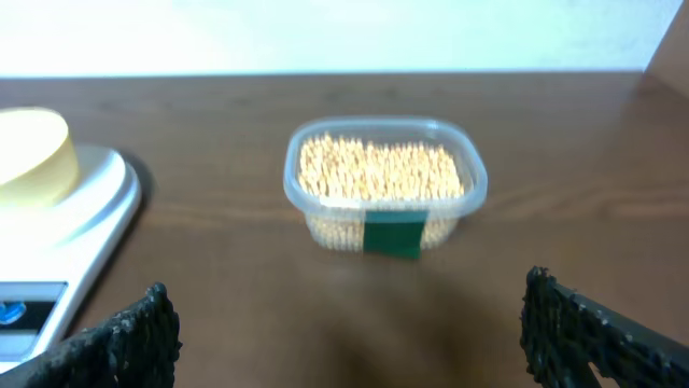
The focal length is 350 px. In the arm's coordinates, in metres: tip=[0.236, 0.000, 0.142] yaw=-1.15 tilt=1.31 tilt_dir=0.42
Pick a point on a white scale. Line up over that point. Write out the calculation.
White scale: pixel (58, 240)
Going straight down, the gripper lands: below the picture
Gap right in the picture ≈ -0.226 m
Gap up in the picture ≈ 0.135 m
Picture right, in the arm's axes = (cos(yaw), sin(yaw)) = (cos(-1.15), sin(-1.15)) = (0.408, -0.913)
Picture up, in the arm's axes = (-sin(yaw), cos(yaw)) = (0.913, 0.408)
Move = gap right × picture right + gap up × picture up = -0.226 × (0.408, -0.913) + 0.135 × (0.913, 0.408) = (0.031, 0.261) m
Target = tip + move = (0.236, 0.000) + (0.031, 0.261) = (0.267, 0.261) m
Length of the move = √(0.031² + 0.261²) = 0.263 m
Lined up before the move (within 0.02 m)? 0.263 ≥ 0.02, so no
